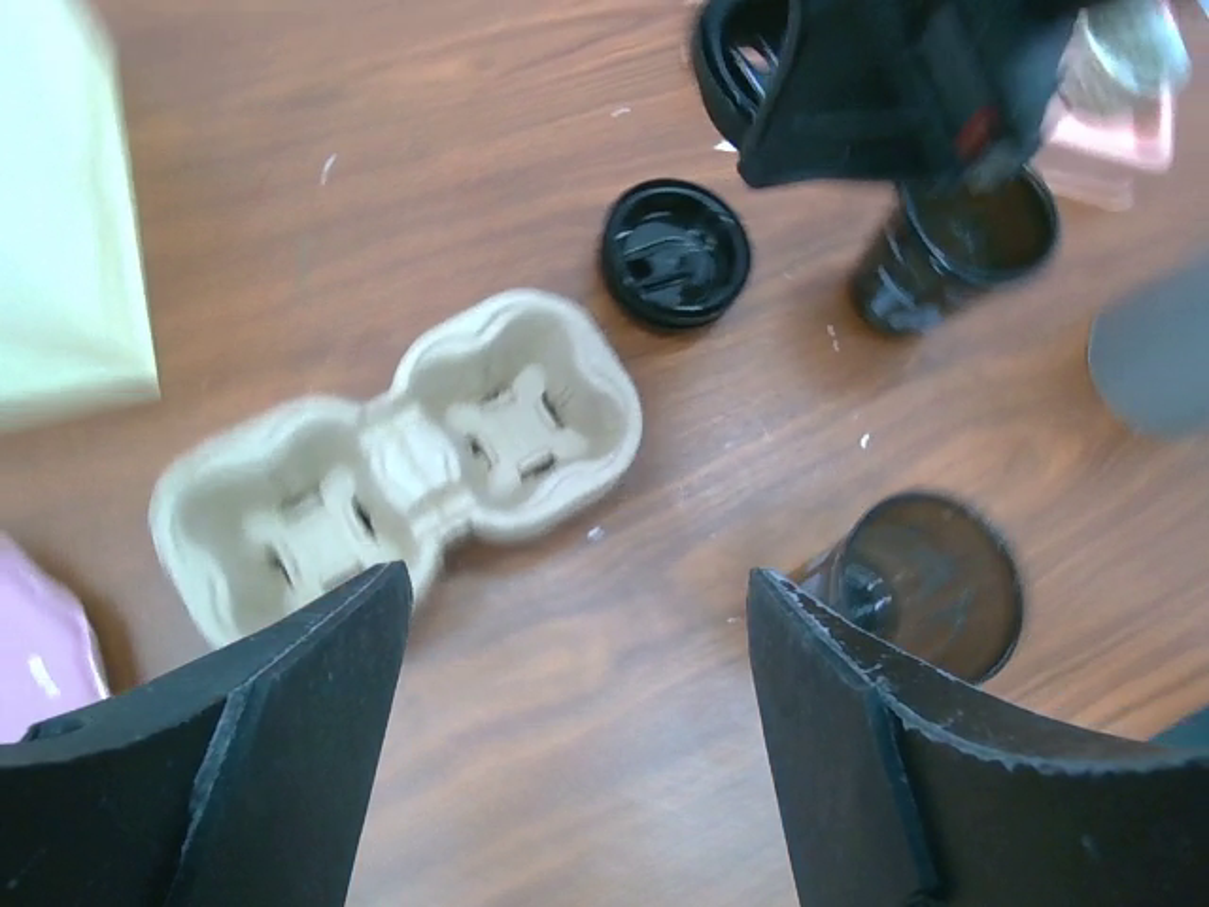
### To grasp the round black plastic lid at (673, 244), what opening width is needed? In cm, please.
8.7 cm

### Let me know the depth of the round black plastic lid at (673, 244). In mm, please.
438 mm

